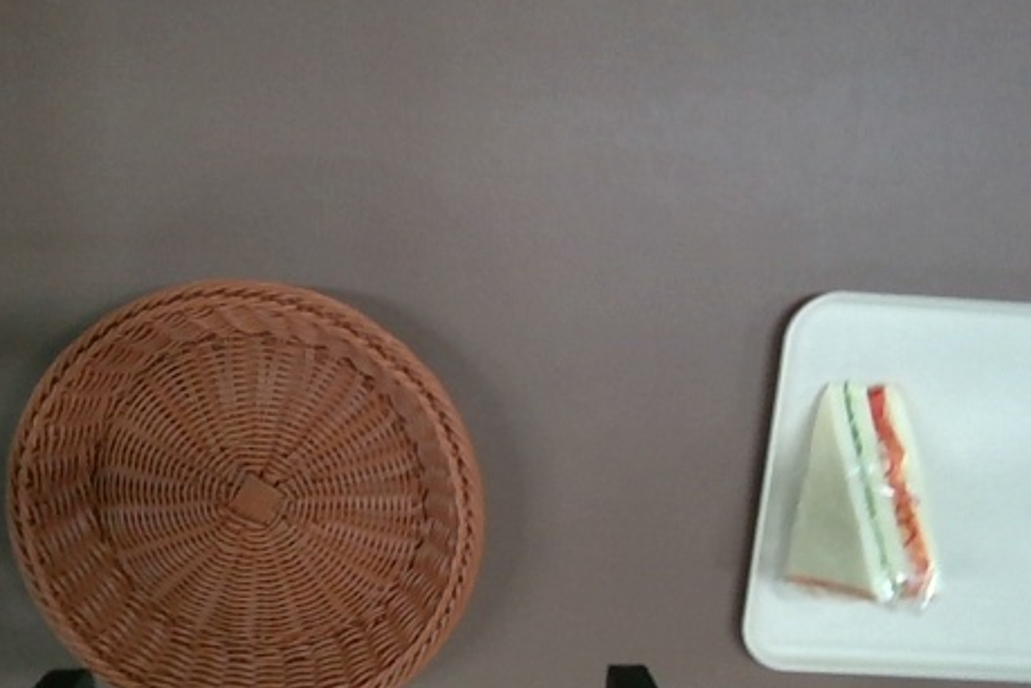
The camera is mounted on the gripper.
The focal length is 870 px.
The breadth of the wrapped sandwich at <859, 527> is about 2.9 in.
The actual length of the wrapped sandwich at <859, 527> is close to 5.5 in.
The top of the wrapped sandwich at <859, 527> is 3.8 in above the table.
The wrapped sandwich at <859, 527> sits 20.5 in from the camera.
